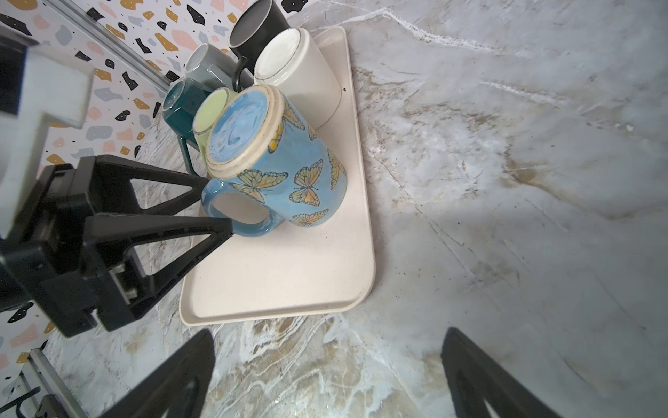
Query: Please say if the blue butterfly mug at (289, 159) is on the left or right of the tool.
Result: left
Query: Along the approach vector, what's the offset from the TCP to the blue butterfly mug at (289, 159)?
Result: approx. 4.5 inches
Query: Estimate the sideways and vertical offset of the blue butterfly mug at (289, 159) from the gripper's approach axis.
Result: left: 1.3 inches / up: 1.5 inches
